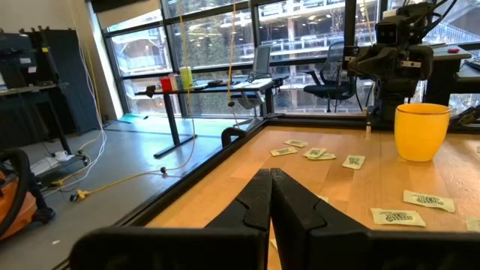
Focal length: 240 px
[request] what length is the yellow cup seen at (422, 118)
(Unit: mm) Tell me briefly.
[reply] Estimated 121 mm.
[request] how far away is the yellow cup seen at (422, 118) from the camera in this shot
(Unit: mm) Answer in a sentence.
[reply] The yellow cup seen at (422, 118) sits about 449 mm away.
